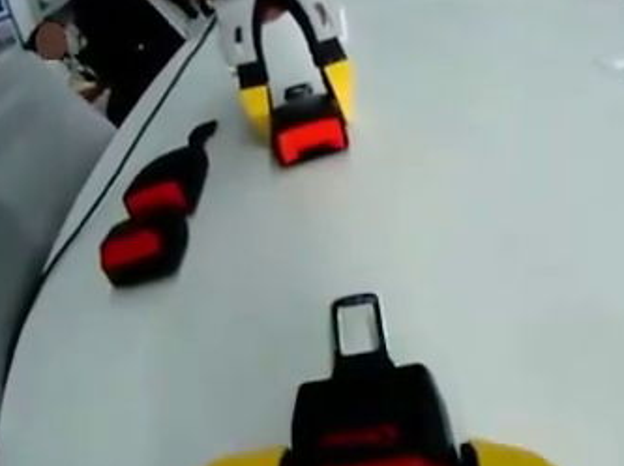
> I want to know how far the point at [484, 137] is from the camera. [cm] Roughly is fine. Answer in a sentence.
The point at [484, 137] has a depth from the camera of 25 cm.
> Nearer to camera: the point at [512, 191], or the point at [319, 442]? Answer in a sentence.
Of the two, the point at [512, 191] and the point at [319, 442], the one nearest the camera is the point at [319, 442].
> depth check: the point at [452, 296] vs the point at [461, 393], which is farther
Answer in a sentence.
Of the point at [452, 296] and the point at [461, 393], the camera is farther from the point at [452, 296].
> How much distance separates the camera from the point at [75, 465] (cm)? Roughly is fine. Use a full sentence.
The camera's distance to the point at [75, 465] comes out to 14 cm.
> What is the true 3D distance from the point at [452, 296] to the point at [461, 393] (cm)? Roughly is fine. Answer in a sentence.
The 3D distance between the point at [452, 296] and the point at [461, 393] comes to 5 cm.
> Does the point at [465, 334] fall at a range of less than 21 cm from the camera? True or false?
True
> dist the point at [512, 191] to the point at [75, 465] (cm)? Roughly is fine. Answer in a sentence.
The estimated distance from the point at [75, 465] to the point at [512, 191] is 27 cm.
